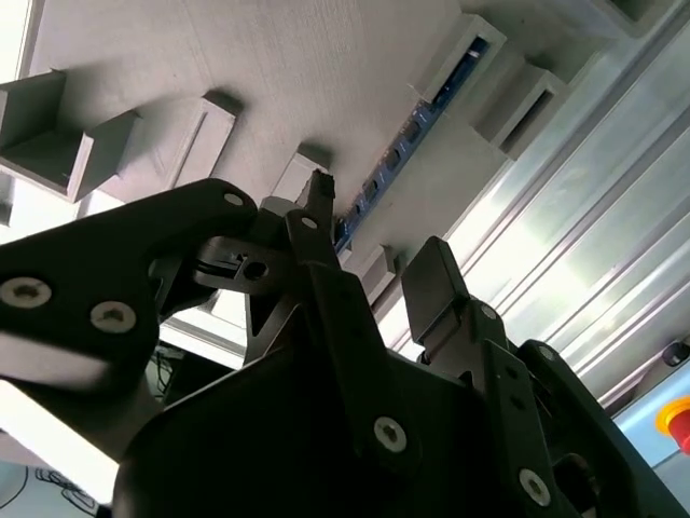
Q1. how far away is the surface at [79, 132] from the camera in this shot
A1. 0.202m

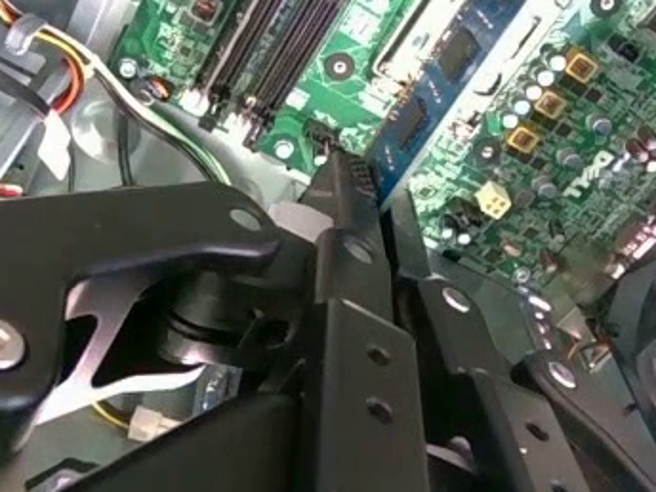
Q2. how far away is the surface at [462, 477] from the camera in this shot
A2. 0.094m

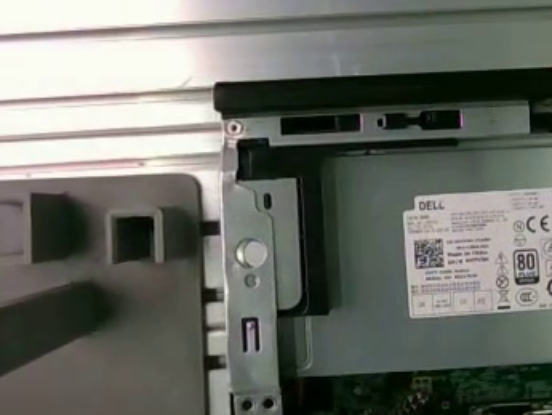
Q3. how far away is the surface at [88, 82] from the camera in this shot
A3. 0.395m

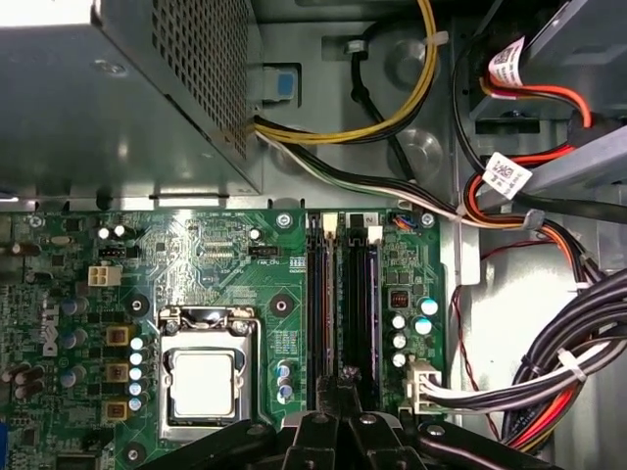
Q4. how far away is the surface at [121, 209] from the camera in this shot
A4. 0.211m

